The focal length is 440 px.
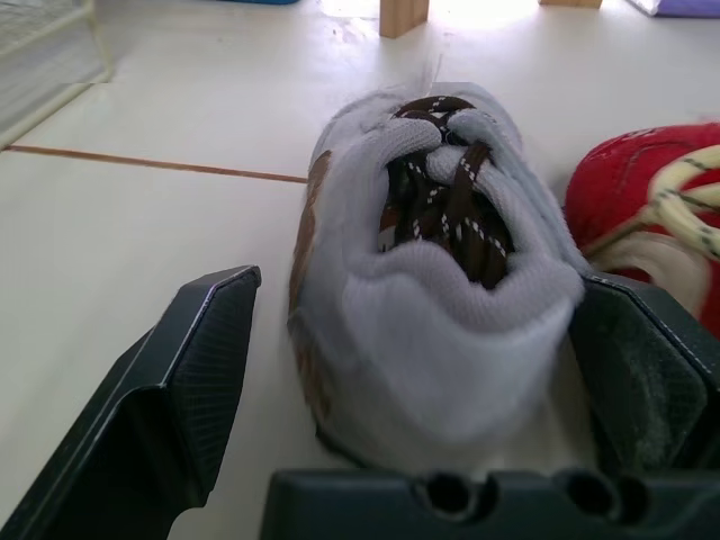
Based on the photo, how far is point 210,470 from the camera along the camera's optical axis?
0.229 ft

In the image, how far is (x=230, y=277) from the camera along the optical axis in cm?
9.0

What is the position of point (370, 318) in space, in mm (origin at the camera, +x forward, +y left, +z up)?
(71, -1, -8)

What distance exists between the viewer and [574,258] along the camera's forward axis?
86 mm

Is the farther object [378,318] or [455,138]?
[455,138]

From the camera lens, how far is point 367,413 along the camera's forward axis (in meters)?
0.07

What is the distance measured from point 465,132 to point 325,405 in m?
0.06

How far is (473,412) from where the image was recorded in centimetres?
6.7

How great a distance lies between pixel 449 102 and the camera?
101 millimetres

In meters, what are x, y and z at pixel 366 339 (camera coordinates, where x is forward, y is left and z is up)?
(0.070, -0.001, -0.011)

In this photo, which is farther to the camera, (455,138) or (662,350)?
(455,138)

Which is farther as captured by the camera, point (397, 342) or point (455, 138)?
point (455, 138)

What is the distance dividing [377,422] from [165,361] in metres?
0.03

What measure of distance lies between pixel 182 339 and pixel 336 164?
45 millimetres

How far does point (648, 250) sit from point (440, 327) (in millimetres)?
61

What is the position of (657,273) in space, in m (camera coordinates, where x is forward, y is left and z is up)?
(0.095, -0.064, -0.001)

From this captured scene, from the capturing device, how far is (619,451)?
0.236ft

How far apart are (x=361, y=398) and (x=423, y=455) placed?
13 millimetres

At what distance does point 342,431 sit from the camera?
7.9 centimetres

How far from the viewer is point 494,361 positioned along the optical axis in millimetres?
67
